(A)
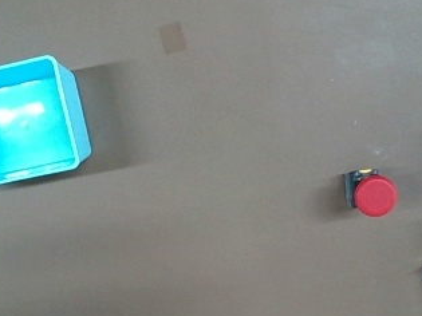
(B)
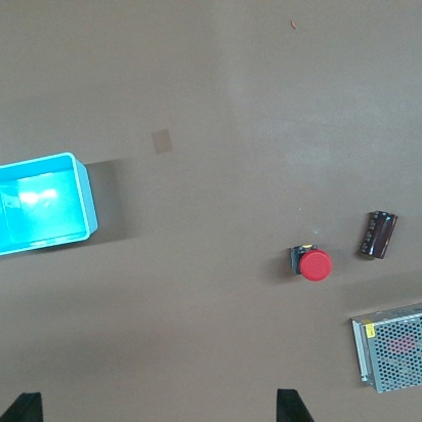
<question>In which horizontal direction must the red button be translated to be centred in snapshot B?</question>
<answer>left</answer>
